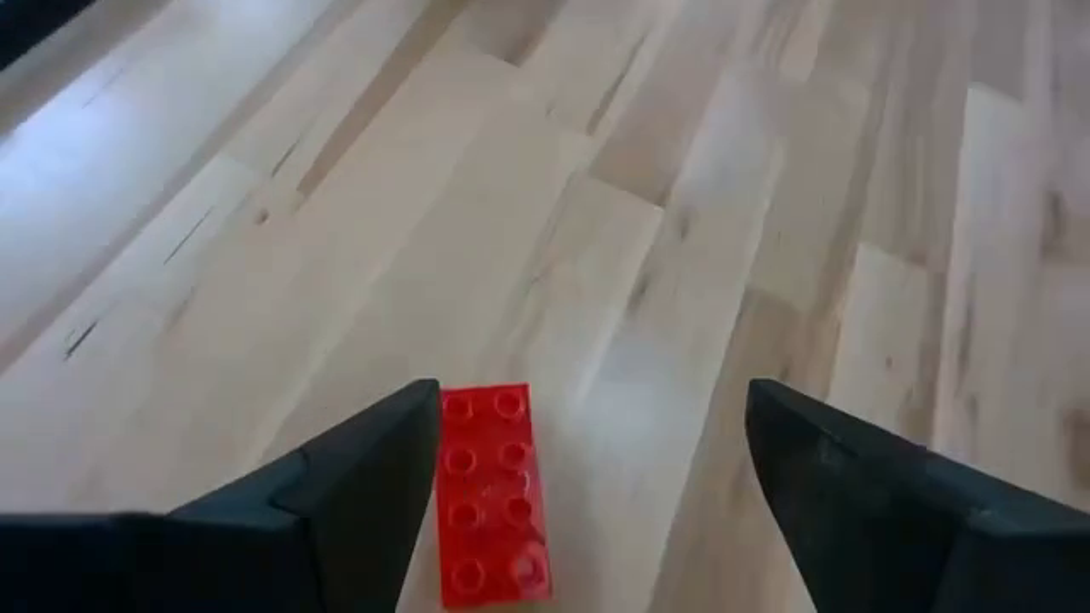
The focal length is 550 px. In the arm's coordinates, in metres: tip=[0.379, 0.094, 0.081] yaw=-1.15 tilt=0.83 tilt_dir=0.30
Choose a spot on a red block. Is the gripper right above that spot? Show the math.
Red block: at (494, 554)
Going straight down, the gripper lands at: (546, 486)
Offset right in the picture ~ -0.018 m
Offset up in the picture ~ -0.023 m
Picture right, in the arm's axes = (cos(yaw), sin(yaw)) = (cos(-1.15), sin(-1.15)) = (0.408, -0.913)
Picture up, in the arm's axes = (-sin(yaw), cos(yaw)) = (0.913, 0.408)
Move = offset right * picture right + offset up * picture up = -0.018 * (0.408, -0.913) + (-0.023) * (0.913, 0.408) = (-0.028, 0.007) m
New position = tip + move = (0.379, 0.094) + (-0.028, 0.007) = (0.351, 0.101) m
Length of the move = sqrt((-0.028)**2 + 0.007**2) = 0.029 m
Lined up (within 0.02 m)? 0.029 >= 0.02, so no
